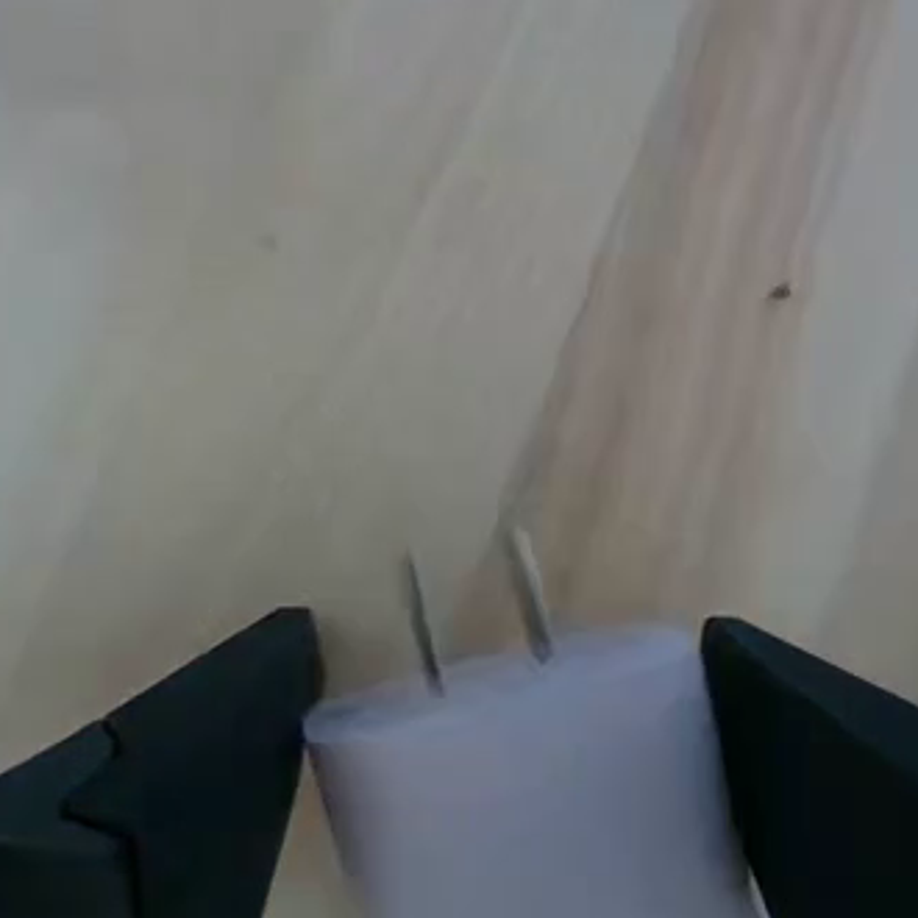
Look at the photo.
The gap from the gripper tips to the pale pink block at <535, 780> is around 2.6 cm.
